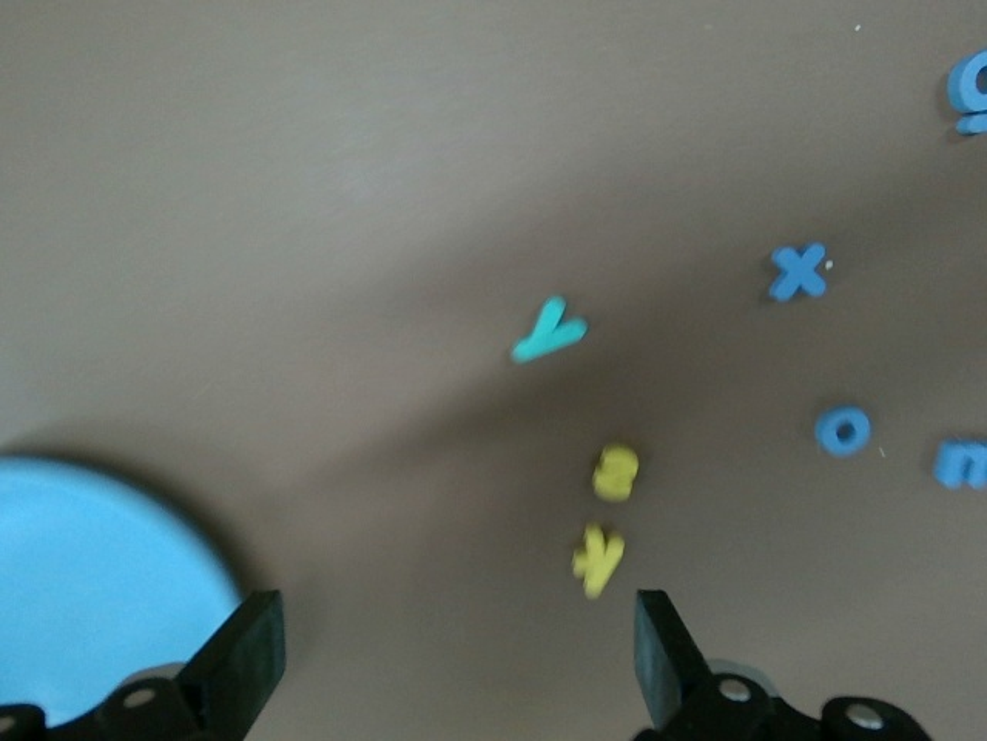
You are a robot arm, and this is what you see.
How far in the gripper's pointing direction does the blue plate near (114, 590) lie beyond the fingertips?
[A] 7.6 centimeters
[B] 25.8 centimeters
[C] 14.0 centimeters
C
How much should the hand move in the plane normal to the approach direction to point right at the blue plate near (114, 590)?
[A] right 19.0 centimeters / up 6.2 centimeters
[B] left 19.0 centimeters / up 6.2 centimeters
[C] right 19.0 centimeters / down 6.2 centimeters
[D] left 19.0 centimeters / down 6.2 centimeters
D
